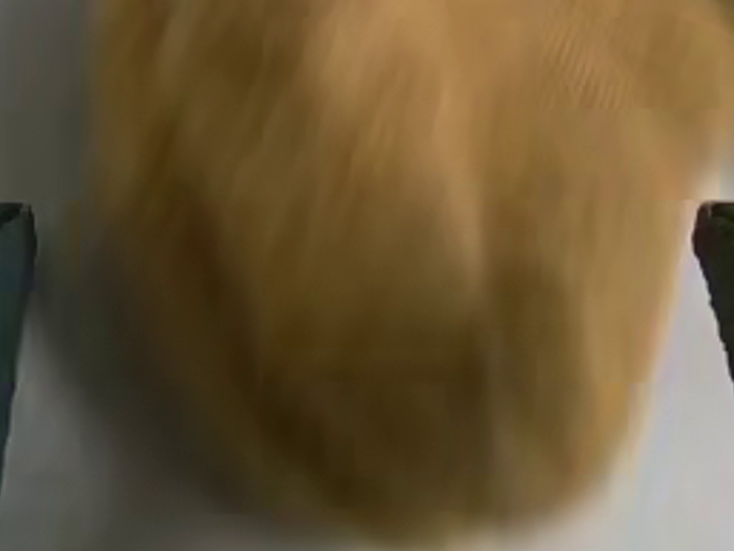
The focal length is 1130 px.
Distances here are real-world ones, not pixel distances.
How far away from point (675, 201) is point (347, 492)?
0.053 metres

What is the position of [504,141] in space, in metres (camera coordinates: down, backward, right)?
(-0.014, -0.115, 0.014)

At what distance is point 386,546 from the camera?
106 mm

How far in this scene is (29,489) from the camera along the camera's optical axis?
3.66 inches

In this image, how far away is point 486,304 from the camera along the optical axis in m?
0.103

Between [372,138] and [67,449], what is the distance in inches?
1.45

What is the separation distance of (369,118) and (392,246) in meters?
0.011

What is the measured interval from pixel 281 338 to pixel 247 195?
0.50 inches

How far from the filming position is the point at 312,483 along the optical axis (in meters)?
0.103

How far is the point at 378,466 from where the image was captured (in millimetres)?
102

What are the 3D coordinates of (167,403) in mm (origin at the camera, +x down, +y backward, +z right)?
(11, -100, -18)

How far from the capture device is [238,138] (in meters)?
0.096

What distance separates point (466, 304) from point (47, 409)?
0.037 metres

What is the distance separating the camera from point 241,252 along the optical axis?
0.320 feet

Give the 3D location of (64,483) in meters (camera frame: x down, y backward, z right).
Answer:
(0.017, -0.095, -0.025)

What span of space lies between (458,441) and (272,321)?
19mm

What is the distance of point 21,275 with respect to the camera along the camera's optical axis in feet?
0.306

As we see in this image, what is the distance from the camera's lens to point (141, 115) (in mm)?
98
